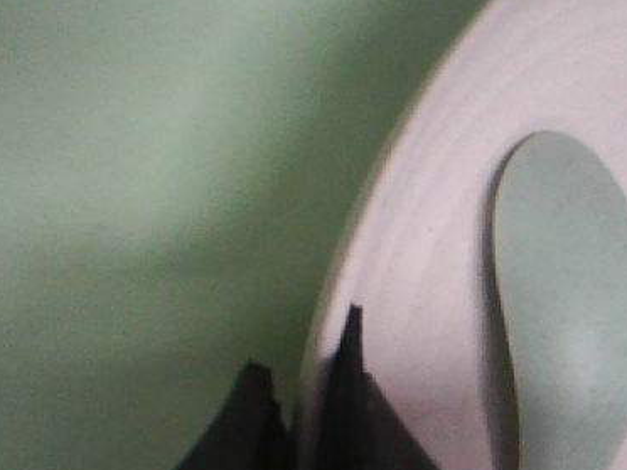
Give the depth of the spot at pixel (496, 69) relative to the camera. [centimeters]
16.1 centimeters
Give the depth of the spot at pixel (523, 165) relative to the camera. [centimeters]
16.7 centimeters
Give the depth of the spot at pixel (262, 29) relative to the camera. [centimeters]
17.1 centimeters
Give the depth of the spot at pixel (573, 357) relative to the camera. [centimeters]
17.6 centimeters
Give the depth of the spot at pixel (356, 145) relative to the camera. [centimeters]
17.6 centimeters
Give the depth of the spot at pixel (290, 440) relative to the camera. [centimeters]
11.8 centimeters
